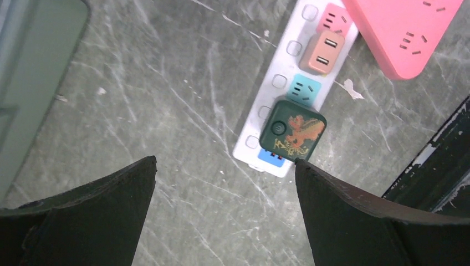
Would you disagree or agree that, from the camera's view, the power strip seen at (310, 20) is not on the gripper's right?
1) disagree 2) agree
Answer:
1
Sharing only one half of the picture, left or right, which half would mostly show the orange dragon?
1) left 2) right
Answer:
2
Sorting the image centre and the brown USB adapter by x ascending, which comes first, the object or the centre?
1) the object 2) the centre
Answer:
2
